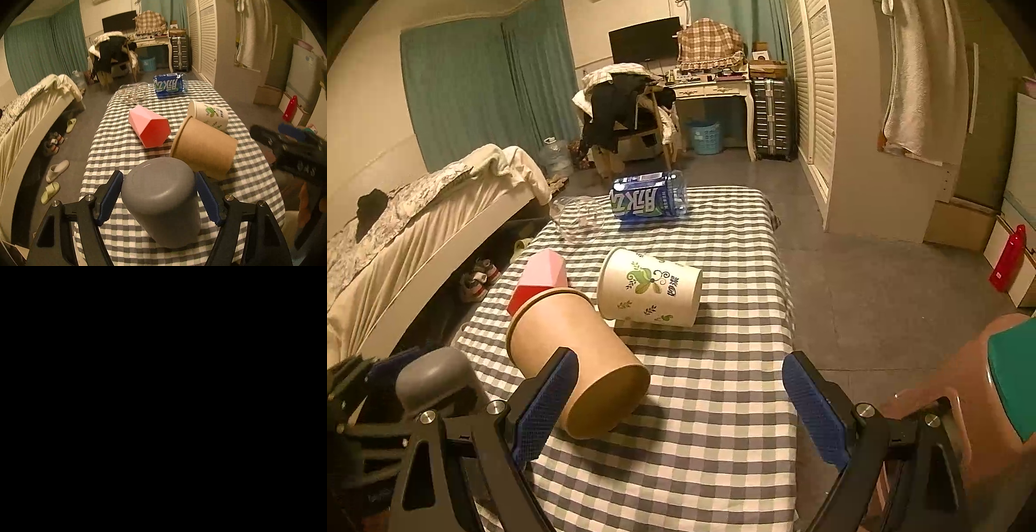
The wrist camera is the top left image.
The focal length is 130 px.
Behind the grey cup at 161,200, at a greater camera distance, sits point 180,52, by 171 cm.
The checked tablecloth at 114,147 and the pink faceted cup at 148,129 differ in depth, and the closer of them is the pink faceted cup.
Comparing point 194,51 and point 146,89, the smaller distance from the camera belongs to point 146,89.
